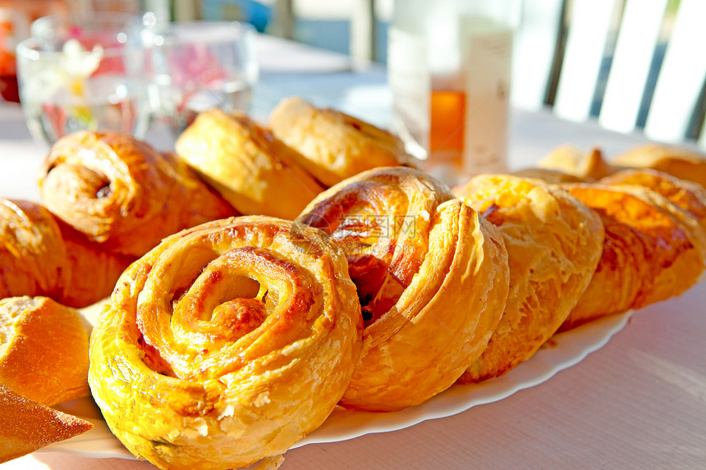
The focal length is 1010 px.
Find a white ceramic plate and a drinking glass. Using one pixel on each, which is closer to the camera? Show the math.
White ceramic plate: pixel (399, 419), depth ≈ 39.3 cm
Drinking glass: pixel (82, 77), depth ≈ 65.8 cm
Depths: 39.3 < 65.8
Closer to the camera: white ceramic plate
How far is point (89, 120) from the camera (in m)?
0.667
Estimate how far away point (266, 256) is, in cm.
38.1
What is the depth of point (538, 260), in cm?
42.5
